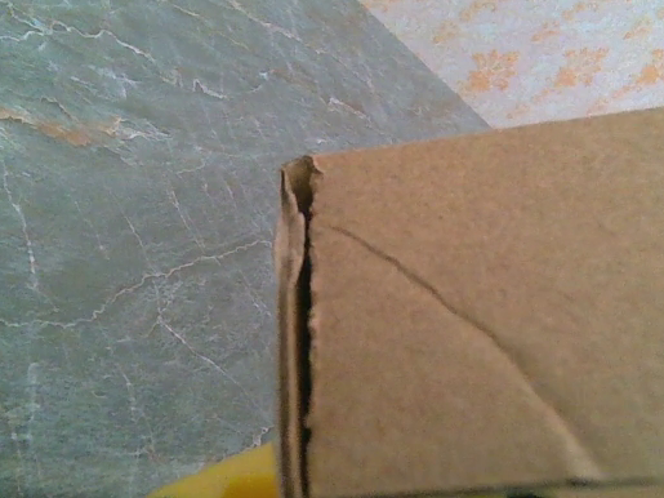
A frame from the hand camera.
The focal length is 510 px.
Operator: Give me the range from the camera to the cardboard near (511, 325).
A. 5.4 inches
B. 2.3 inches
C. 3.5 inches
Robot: B
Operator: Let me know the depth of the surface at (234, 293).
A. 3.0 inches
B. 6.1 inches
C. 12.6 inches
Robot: B
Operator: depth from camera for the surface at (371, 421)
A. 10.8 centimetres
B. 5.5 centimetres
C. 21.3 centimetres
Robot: B
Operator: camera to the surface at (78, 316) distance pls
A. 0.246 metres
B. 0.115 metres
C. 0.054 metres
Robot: B
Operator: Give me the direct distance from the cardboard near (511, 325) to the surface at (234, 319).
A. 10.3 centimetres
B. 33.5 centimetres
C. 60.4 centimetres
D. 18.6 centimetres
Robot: A
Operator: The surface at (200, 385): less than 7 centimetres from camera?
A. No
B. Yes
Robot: A
